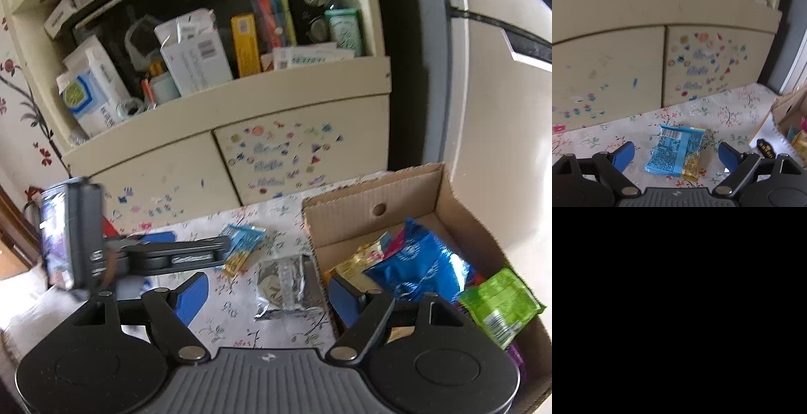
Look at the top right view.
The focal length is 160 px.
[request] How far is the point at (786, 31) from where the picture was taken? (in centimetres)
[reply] About 31.8 centimeters
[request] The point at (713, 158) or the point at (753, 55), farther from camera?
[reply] The point at (753, 55)
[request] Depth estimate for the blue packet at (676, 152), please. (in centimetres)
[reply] About 19.9 centimeters
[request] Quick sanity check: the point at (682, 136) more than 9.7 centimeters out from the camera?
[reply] Yes
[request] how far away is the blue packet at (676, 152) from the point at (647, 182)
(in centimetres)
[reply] About 5.4 centimeters
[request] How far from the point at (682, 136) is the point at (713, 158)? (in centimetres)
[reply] About 5.4 centimeters
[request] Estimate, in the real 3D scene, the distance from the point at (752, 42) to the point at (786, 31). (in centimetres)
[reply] About 16.1 centimeters
